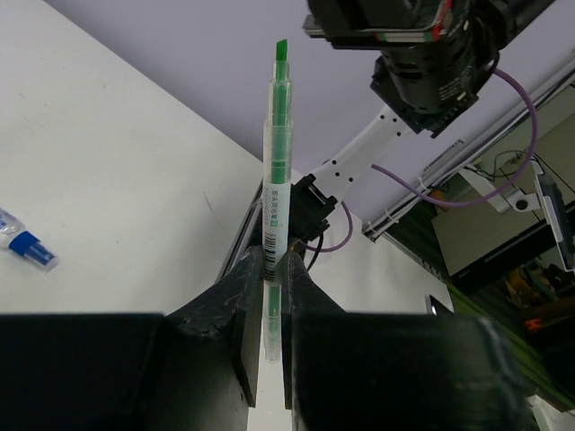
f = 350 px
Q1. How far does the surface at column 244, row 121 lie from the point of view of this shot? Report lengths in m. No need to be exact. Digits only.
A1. 0.79

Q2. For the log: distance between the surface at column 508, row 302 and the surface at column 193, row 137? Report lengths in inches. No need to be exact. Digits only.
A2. 185

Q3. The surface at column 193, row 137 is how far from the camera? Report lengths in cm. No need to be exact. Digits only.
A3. 70

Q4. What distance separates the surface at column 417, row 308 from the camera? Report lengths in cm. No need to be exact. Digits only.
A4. 82

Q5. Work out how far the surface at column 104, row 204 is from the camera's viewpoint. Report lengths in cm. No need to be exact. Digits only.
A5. 47

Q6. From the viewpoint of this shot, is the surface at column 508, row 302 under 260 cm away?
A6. no

